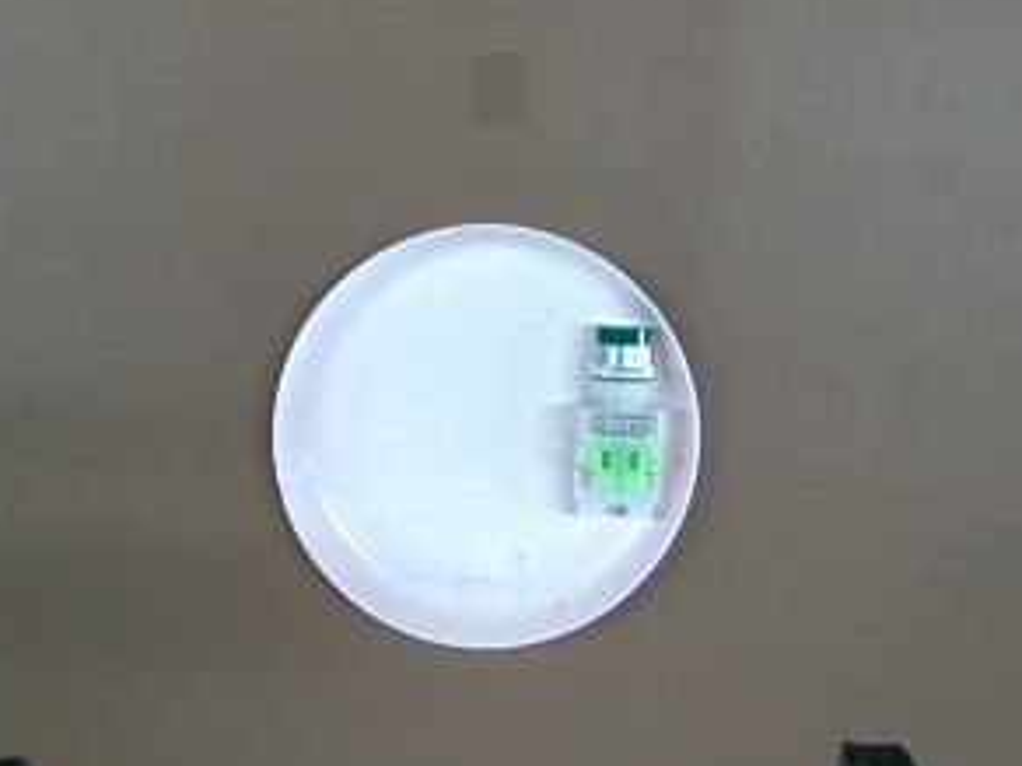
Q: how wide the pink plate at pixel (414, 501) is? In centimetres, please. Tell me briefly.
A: The pink plate at pixel (414, 501): about 18.7 centimetres.
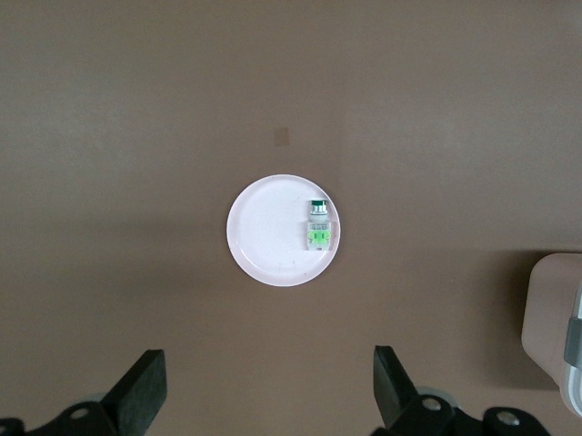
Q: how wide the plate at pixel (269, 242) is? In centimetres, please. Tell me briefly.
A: The plate at pixel (269, 242): about 18.7 centimetres.
